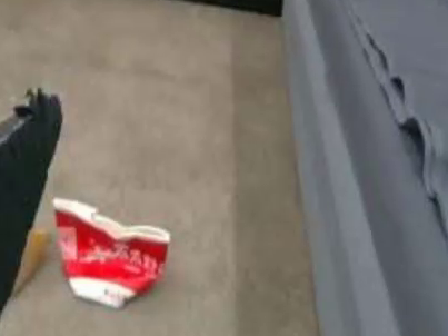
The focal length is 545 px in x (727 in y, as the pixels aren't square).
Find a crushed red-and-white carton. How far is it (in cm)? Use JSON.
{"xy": [109, 255], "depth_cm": 75.7}
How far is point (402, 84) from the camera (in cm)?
57.7
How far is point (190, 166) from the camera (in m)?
0.997
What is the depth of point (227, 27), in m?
1.420
